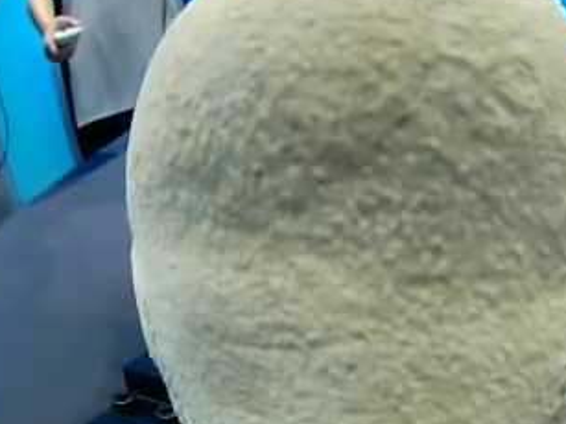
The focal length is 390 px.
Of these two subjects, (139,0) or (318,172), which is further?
(139,0)

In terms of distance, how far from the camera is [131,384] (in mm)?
82

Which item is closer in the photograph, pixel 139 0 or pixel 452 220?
pixel 452 220

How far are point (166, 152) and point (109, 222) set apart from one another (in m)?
0.28

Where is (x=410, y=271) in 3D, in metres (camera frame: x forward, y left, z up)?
(0.044, -0.015, -0.007)

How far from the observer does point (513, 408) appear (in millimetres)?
41

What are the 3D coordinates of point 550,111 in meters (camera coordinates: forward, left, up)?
(0.039, -0.033, 0.013)

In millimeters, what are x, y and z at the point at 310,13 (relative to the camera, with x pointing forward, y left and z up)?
(43, -2, 24)

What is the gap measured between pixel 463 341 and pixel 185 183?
0.04 m

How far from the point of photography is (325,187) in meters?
0.04

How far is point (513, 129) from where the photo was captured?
0.129 feet

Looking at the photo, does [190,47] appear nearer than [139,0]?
Yes

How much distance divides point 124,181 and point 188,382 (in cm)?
35.8

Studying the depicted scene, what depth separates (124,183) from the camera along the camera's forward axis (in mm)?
374

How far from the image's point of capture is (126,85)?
87.9 centimetres

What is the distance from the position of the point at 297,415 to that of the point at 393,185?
0.108 ft

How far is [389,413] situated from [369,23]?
48 mm

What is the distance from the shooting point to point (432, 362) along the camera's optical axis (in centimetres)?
4.3

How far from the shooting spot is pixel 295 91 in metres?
0.04

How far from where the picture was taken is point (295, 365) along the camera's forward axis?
4.7 centimetres

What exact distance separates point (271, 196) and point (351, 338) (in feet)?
0.06
